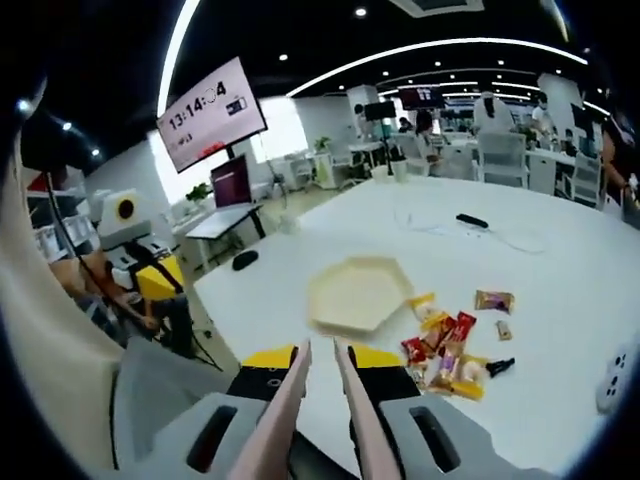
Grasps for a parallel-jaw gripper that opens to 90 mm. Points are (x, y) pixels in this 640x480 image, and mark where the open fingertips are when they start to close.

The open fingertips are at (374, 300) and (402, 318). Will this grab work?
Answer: Yes

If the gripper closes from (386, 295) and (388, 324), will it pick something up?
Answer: No

